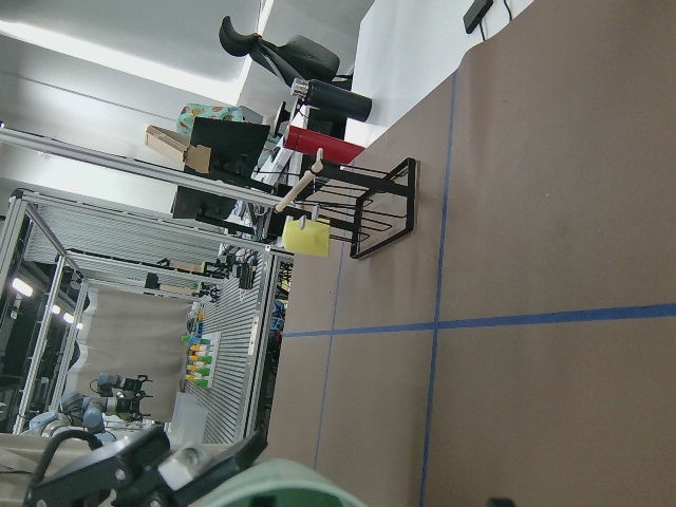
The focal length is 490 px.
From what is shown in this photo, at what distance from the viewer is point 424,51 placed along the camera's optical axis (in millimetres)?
1141

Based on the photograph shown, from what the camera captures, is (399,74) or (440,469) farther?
(399,74)

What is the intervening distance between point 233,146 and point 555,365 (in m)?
1.887

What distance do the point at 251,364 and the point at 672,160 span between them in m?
1.657

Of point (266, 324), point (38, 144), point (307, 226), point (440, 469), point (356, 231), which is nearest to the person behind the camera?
point (440, 469)

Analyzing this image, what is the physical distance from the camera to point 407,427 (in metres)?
0.695

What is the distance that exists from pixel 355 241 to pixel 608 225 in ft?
1.928

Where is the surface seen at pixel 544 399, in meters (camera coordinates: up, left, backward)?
(-0.144, -0.200, -0.472)

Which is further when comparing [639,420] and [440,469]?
[440,469]

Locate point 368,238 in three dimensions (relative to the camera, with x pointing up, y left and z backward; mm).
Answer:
(26, -58, -950)

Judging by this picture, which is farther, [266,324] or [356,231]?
[266,324]

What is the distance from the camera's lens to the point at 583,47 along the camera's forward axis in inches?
20.25

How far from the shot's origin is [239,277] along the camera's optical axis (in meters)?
2.340

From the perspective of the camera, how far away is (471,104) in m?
0.700

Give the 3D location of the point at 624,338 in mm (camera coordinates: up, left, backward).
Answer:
(-72, -239, -405)

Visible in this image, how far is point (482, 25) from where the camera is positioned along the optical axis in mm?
917

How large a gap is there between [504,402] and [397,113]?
0.853 meters

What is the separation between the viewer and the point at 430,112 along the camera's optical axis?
817 millimetres

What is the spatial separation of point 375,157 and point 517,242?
0.510 metres

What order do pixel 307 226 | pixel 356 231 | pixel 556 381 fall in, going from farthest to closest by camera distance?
pixel 356 231
pixel 307 226
pixel 556 381

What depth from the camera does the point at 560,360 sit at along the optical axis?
46.3 cm

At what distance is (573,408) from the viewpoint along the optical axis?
1.440 feet

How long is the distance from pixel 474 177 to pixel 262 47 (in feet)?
7.534
